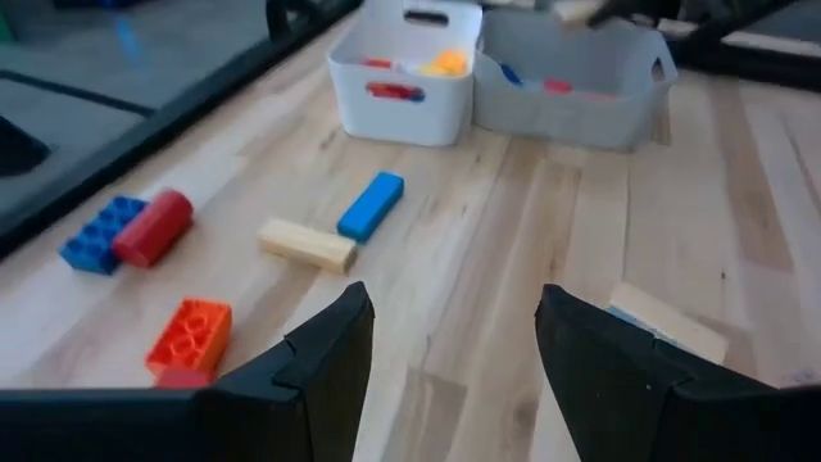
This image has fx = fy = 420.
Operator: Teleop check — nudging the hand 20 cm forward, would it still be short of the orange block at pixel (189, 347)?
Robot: nope
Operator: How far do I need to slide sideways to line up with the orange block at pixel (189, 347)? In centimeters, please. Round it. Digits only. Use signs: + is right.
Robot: -15
